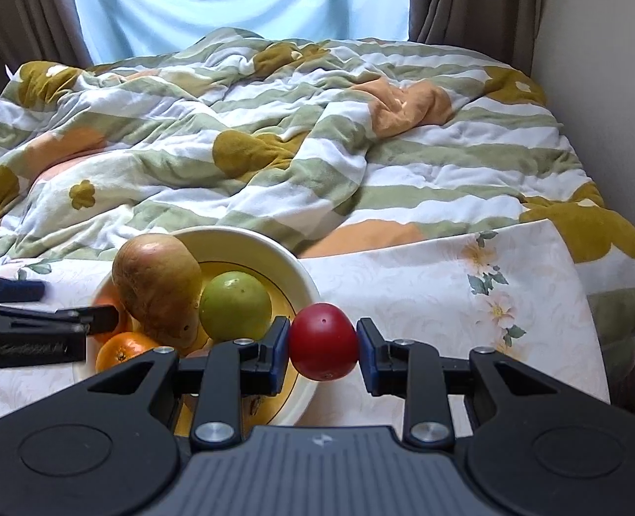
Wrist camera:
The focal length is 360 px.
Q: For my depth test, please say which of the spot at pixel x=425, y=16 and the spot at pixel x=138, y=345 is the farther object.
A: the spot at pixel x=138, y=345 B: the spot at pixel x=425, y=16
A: B
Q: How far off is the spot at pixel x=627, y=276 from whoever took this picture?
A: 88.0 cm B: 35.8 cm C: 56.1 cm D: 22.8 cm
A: B
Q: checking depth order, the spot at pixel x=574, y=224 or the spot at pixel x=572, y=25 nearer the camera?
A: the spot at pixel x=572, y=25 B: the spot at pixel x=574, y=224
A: B
